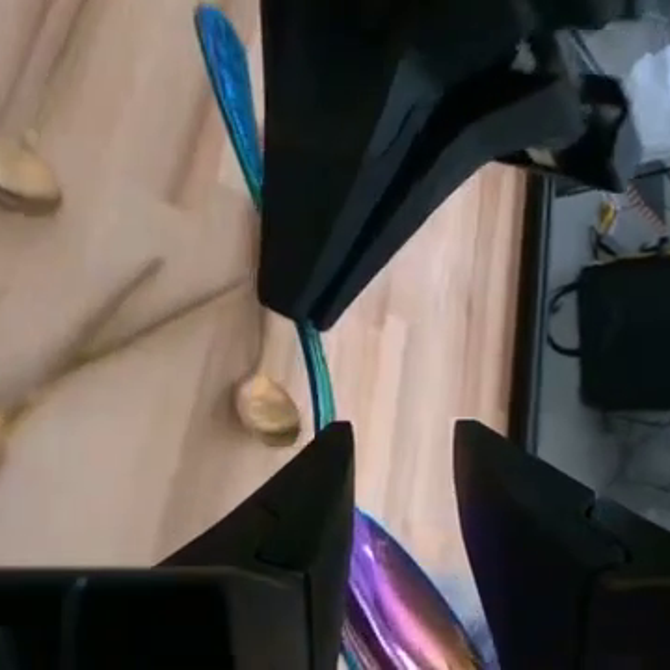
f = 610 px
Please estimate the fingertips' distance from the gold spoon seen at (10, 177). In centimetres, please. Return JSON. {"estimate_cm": 20.4}
